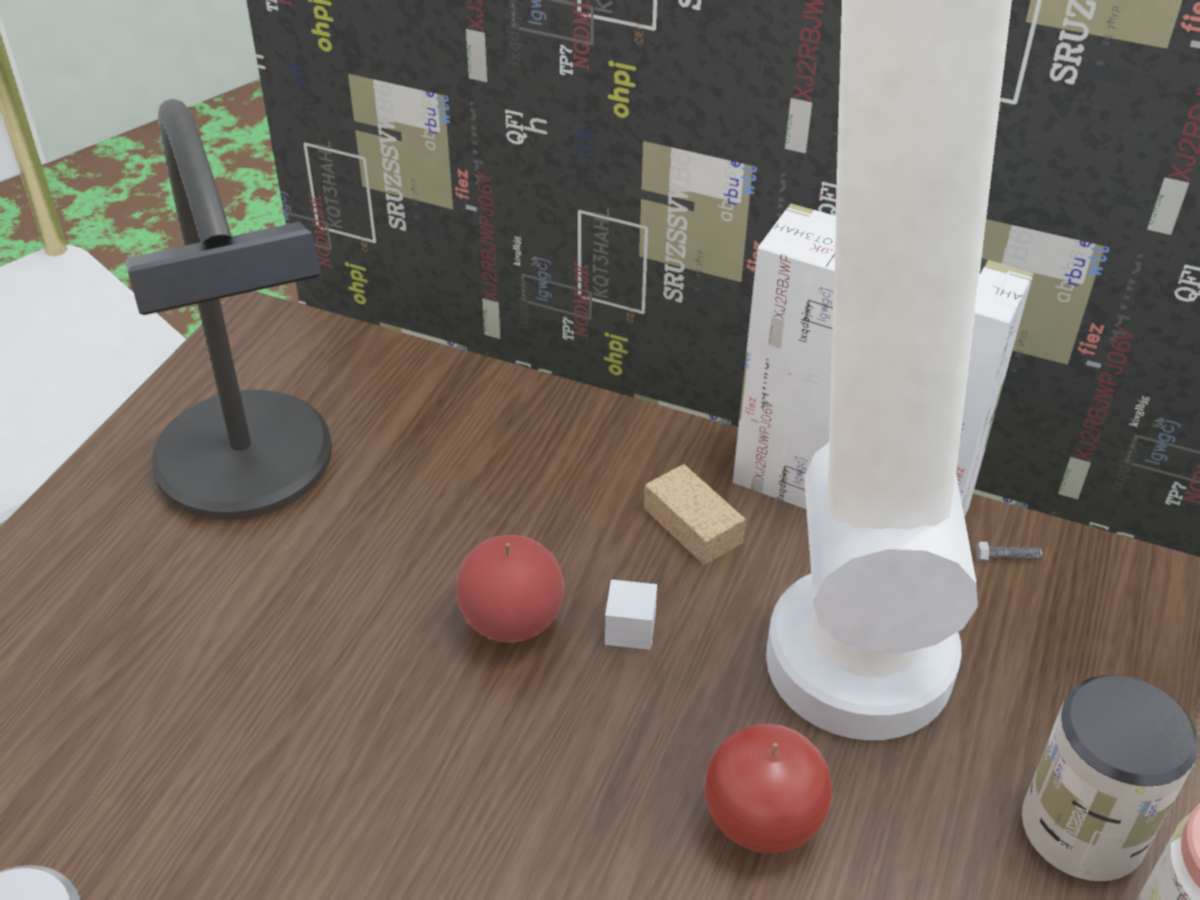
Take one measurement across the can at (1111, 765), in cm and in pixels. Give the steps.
Real span ≈ 12.5 cm
Endpoints: (1060, 869), (1152, 685)
Span in pixels = sqrt((1152 - 1060)^2 + (869 - 685)^2) = 206 px
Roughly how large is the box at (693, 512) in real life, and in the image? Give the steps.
Real span ≈ 7.5 cm
Endpoints: (657, 478), (731, 548)
Span in pixels = sqrt((731 - 657)^2 + (548 - 478)^2) = 102 px
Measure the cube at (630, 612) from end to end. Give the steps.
Real span ≈ 4.4 cm
Endpoints: (626, 646), (634, 582)
Span in pixels = sqrt((634 - 626)^2 + (646 - 582)^2) = 64 px
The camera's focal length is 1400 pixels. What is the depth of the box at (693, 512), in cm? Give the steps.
Depth = focal length * real span / span in pixels = 1400 * 7.5 / 102 = 102.9 cm
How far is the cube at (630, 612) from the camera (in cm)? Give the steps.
Depth = focal length * real span / span in pixels = 1400 * 4.4 / 64 = 96.3 cm
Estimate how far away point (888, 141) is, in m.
0.630
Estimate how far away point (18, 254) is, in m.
2.588
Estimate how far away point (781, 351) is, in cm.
96.1
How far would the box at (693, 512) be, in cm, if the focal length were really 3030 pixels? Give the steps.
Depth = focal length * real span / span in pixels = 3030 * 7.5 / 102 = 222.8 cm
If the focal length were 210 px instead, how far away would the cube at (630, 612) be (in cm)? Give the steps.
Depth = focal length * real span / span in pixels = 210 * 4.4 / 64 = 14.4 cm
